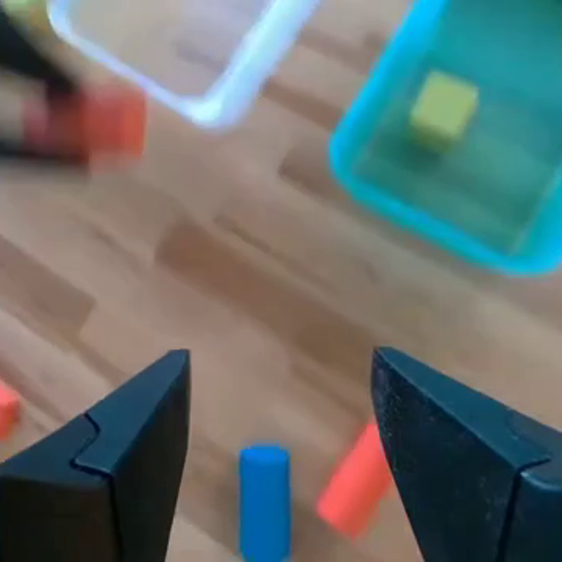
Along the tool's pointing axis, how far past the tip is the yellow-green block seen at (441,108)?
around 212mm
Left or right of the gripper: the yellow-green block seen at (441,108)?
right
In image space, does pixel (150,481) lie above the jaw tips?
no
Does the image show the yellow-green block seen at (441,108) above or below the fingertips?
above
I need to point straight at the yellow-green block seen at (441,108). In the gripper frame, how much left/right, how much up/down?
right: 106mm, then up: 48mm
